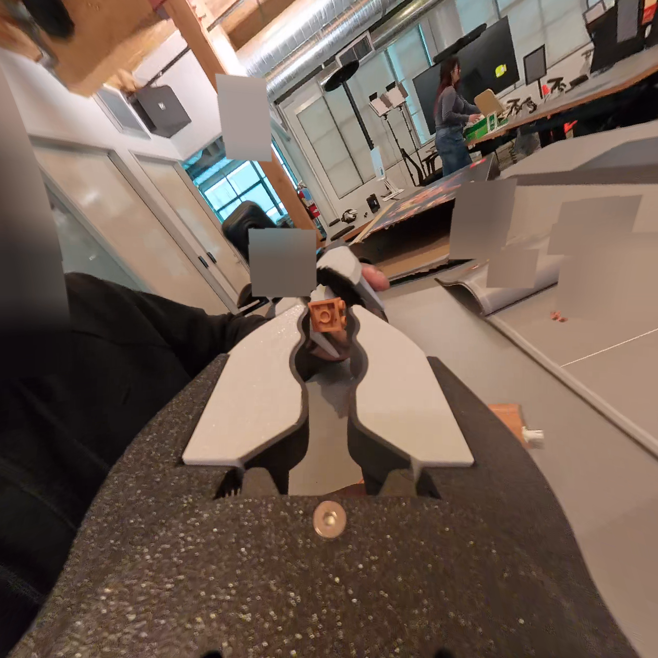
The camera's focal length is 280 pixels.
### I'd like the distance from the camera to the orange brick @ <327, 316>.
0.5 ft

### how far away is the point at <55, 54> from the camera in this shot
7.8 ft

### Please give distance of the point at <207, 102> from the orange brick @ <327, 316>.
15.9 ft

